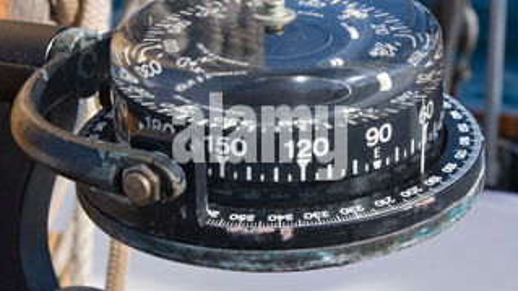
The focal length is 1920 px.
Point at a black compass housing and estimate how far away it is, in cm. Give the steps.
Position in the image: (286, 124)
Endpoints: (88, 124), (481, 137)
Apparent span = sqrt((481 - 88)^2 + (137 - 124)^2) = 393 px
Real span ≈ 15.2 cm
Distance from the camera = focal length * real span / apparent span = 1920 * 15.2 / 393 = 74.3 cm
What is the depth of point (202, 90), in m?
0.740
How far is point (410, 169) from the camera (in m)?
0.757
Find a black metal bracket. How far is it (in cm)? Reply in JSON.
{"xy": [23, 212], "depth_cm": 87.3}
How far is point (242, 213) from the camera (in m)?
0.731
